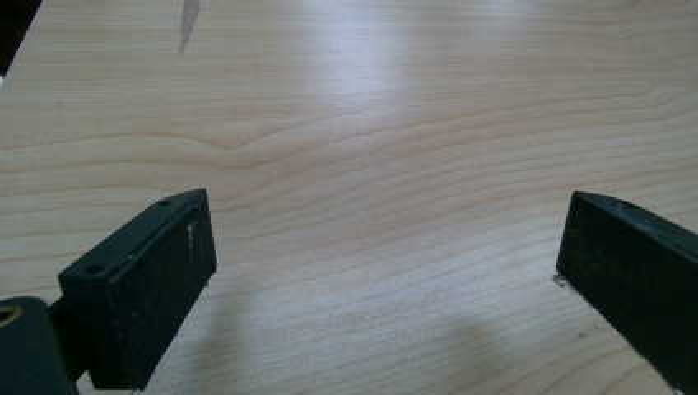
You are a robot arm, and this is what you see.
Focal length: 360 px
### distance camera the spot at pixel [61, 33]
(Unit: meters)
0.171 m

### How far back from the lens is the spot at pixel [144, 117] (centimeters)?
14.6 cm

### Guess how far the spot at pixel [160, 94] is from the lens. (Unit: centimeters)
15.4 cm

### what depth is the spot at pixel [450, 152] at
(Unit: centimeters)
15.1 cm

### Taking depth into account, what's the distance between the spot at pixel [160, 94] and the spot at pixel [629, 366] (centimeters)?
19.8 cm

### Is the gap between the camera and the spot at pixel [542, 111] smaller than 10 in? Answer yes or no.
Yes

